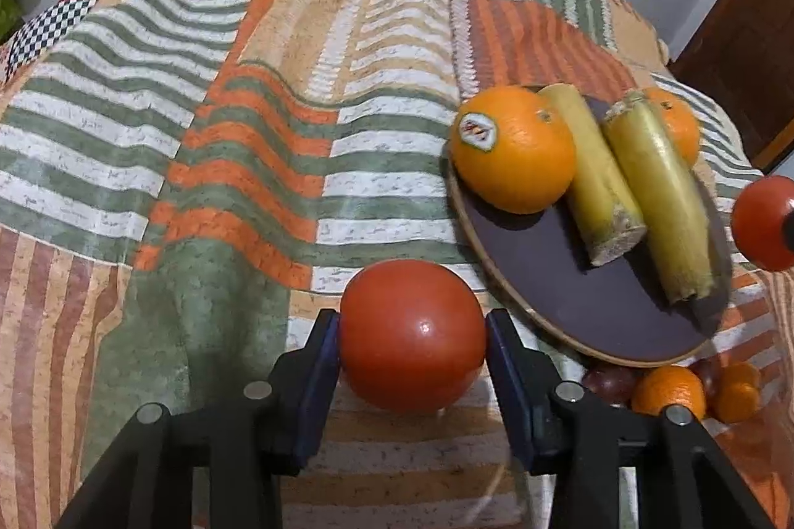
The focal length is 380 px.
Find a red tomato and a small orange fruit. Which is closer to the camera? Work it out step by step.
Red tomato: pixel (413, 337), depth ≈ 9.8 cm
Small orange fruit: pixel (512, 151), depth ≈ 15.1 cm
Compare the depths: 9.8 < 15.1
Answer: red tomato
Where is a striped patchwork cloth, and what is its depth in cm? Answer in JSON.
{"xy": [152, 210], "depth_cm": 14.8}
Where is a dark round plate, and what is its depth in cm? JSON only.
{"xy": [612, 310], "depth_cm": 16.5}
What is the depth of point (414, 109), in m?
0.201
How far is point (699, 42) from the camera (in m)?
1.496
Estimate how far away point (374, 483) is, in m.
0.110
